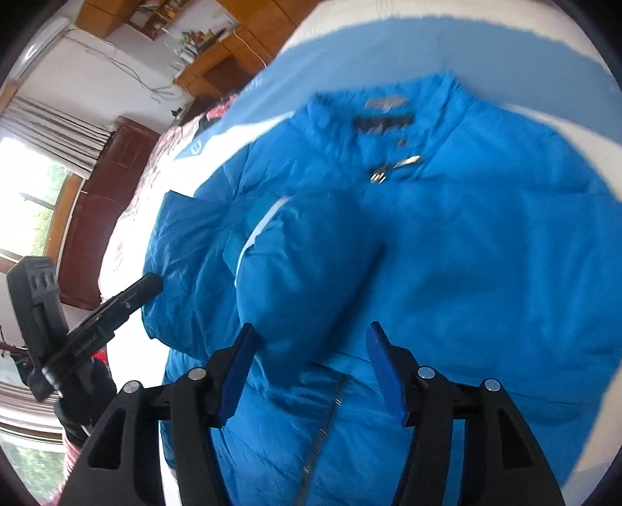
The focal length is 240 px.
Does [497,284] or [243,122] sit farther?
[243,122]

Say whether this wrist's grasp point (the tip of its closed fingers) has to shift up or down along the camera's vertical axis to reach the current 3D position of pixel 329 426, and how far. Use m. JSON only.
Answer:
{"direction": "down", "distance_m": 0.077}

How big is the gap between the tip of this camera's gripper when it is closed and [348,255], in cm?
4.8

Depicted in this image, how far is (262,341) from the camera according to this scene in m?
0.12

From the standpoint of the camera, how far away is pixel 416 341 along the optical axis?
129mm

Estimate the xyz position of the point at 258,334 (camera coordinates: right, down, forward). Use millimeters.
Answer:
(-28, 37, 121)

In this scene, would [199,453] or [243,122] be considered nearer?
[199,453]

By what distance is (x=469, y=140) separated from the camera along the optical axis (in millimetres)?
140

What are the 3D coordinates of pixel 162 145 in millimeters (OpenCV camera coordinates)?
(-1293, -1026, 1606)

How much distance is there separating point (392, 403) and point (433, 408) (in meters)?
0.02

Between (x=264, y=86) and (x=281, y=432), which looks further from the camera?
(x=264, y=86)

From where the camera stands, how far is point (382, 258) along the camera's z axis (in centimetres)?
15.7

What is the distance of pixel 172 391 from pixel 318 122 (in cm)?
23.9

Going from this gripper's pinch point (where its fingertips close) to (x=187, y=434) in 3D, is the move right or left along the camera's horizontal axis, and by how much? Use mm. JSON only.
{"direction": "left", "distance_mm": 33}

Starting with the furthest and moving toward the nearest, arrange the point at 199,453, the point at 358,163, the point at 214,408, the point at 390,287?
the point at 358,163 → the point at 390,287 → the point at 214,408 → the point at 199,453

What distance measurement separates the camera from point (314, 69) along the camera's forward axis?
283mm

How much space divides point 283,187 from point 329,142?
0.203 ft

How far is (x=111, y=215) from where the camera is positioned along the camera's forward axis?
1.56 meters

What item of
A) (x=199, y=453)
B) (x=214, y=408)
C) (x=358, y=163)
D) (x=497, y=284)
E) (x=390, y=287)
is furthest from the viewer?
(x=358, y=163)

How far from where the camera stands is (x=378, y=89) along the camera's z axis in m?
0.20

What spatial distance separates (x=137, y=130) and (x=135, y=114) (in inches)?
10.88

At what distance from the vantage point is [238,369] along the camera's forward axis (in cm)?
8.6

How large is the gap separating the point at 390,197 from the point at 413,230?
0.03 meters

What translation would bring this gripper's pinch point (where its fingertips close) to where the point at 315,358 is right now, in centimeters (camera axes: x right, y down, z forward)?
(0.2, 3.0, 3.0)

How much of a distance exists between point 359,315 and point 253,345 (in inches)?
2.90

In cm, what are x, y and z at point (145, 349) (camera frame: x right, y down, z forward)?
(-28.5, 14.7, 32.3)

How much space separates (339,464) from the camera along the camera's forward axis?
0.12m
